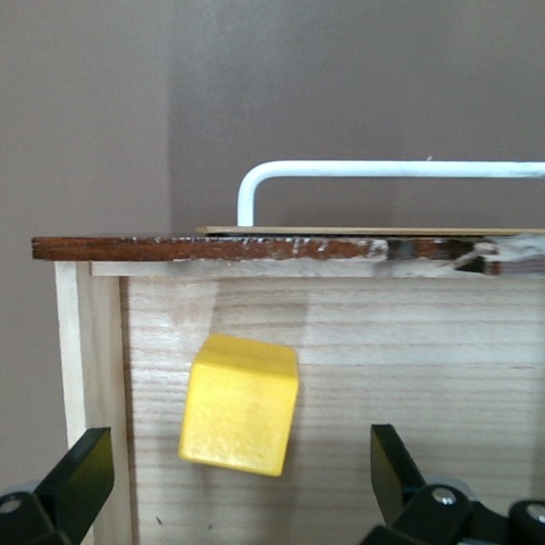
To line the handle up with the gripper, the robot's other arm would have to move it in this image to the left.
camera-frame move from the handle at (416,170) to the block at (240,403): 7.9 cm to the left, 10.5 cm down and 0.3 cm forward
